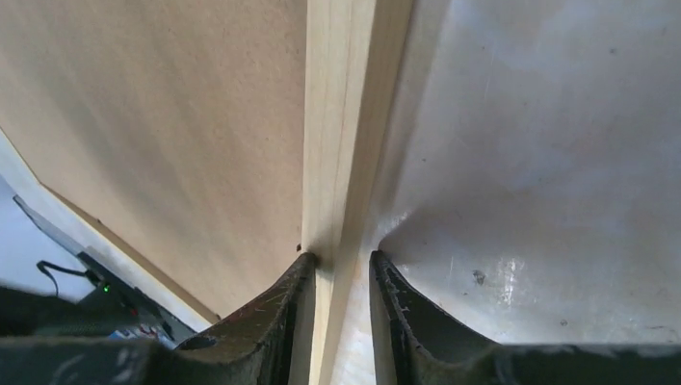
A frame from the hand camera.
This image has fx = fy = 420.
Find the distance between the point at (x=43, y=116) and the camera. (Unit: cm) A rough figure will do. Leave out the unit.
29

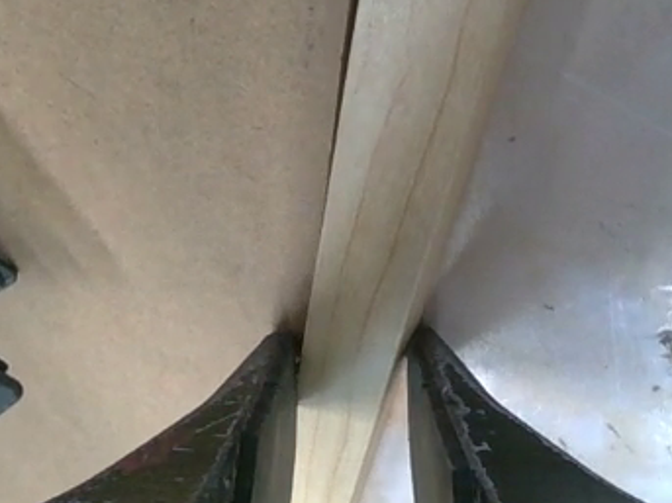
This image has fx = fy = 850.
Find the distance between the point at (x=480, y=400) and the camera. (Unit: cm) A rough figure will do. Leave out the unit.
11

